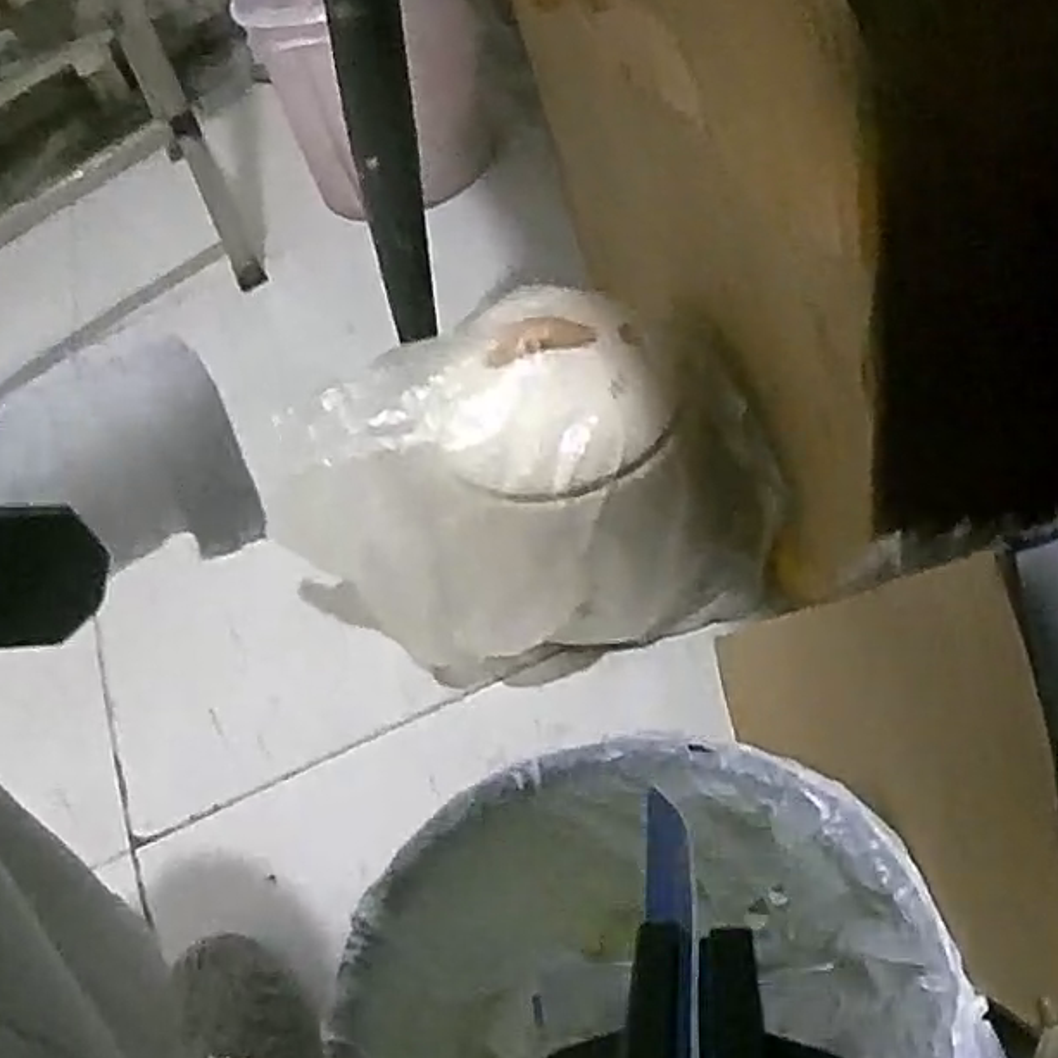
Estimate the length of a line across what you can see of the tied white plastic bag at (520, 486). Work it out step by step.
Physical span: about 21.2 cm
Opposite edges: (471, 319), (567, 644)
Apparent span = sqrt((567 - 471)^2 + (644 - 319)^2) = 339 px
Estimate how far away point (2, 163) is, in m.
1.15
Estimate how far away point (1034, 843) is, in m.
0.26
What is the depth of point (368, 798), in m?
0.69
